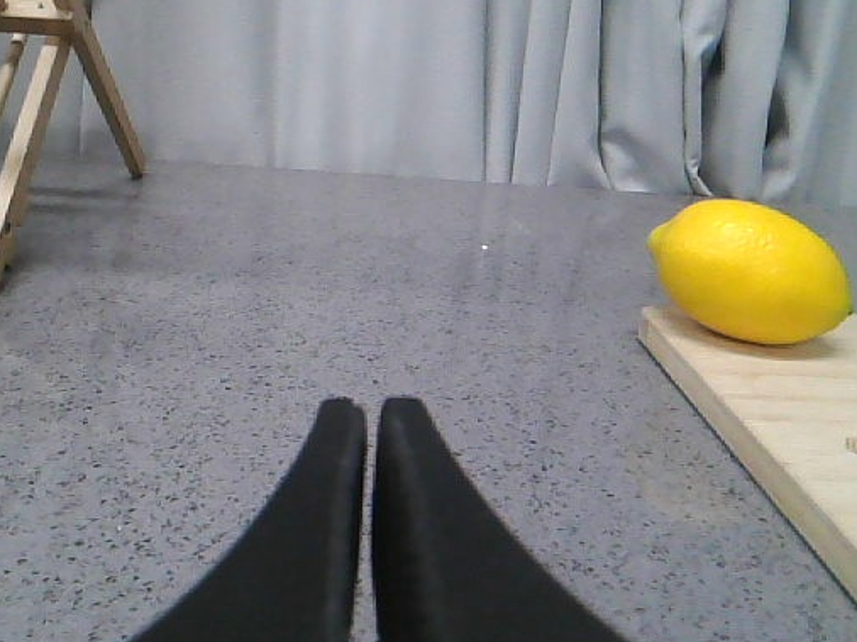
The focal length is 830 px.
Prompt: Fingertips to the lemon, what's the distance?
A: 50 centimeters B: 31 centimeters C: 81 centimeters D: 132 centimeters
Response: B

